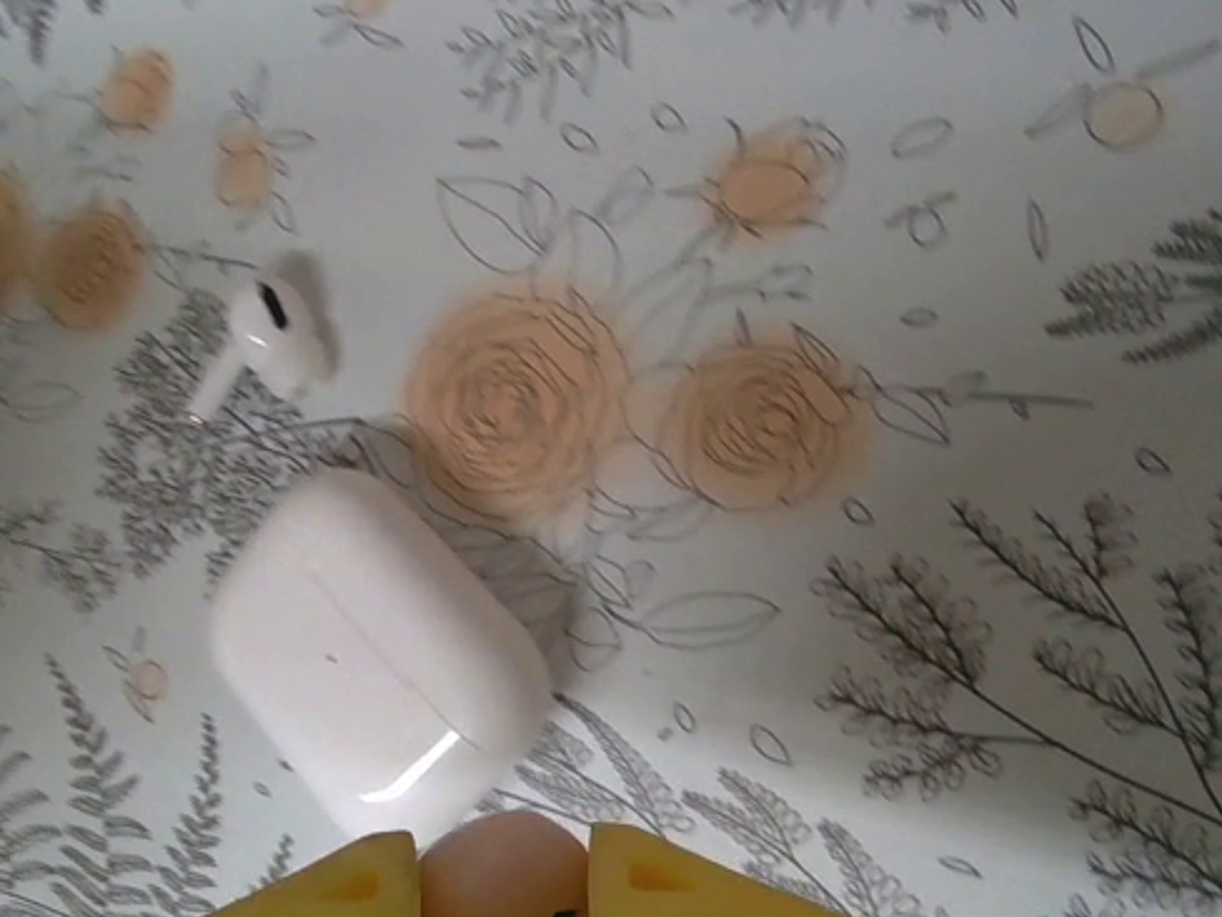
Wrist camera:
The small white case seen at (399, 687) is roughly 2.2 in across.
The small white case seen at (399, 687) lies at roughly 5.8 in from the camera.
